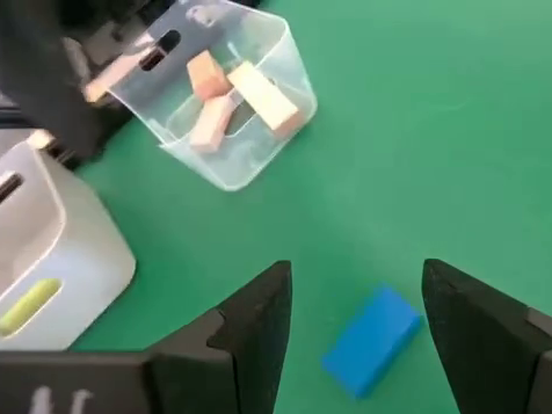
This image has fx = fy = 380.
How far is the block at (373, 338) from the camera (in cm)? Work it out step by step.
Physical span ~ 5.9 cm
Edges: (340, 382), (403, 301)
Span in the image = sqrt((403 - 340)**2 + (382 - 301)**2) = 103 px
Distance = focal length * physical span / span in the image = 380 * 5.9 / 103 = 21.8 cm
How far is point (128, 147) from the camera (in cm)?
45.0
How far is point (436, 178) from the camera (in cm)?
26.3
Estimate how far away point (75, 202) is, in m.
0.322
